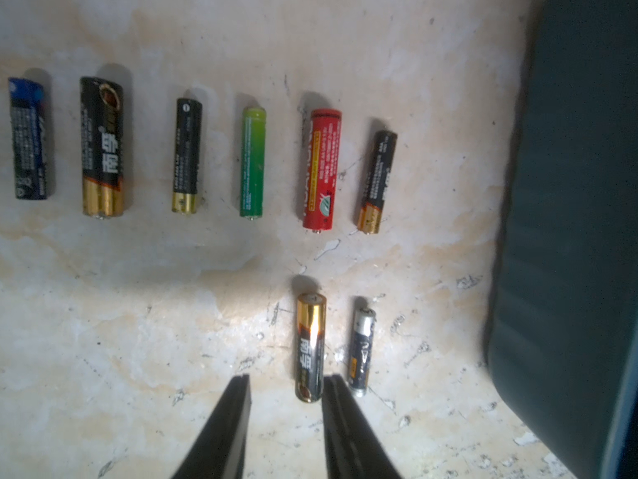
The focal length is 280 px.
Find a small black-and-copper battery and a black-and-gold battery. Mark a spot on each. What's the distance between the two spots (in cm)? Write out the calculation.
Small black-and-copper battery: at (310, 301), depth ≈ 13.1 cm
Black-and-gold battery: at (385, 138), depth ≈ 12.1 cm
Offset in the image plane ≈ 7.6 cm
Depth offset = 13.1 - 12.1 = 1.0 cm
Distance = √(offset in the image plane² + depth offset²) = √(7.6² + 1.0²) = 7.7 cm
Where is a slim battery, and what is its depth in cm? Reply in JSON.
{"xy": [25, 90], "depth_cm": 10.3}
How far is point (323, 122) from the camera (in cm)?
11.4
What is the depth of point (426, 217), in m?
0.14
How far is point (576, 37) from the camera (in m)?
0.10
